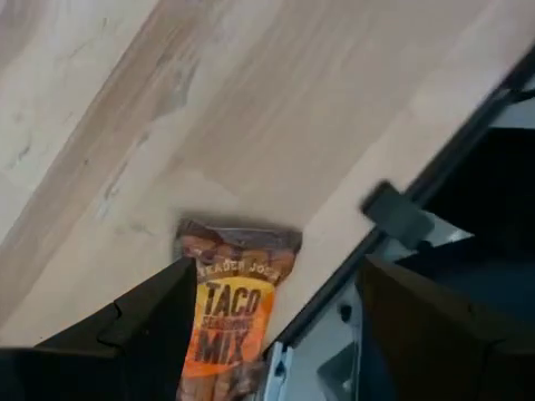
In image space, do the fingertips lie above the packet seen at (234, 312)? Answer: yes
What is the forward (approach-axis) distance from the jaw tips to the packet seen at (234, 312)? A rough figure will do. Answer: 0.09 m
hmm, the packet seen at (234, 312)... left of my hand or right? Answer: left
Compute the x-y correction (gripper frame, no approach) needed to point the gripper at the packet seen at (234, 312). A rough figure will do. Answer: 0.01 m to the left / 0.09 m down
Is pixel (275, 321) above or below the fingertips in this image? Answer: below
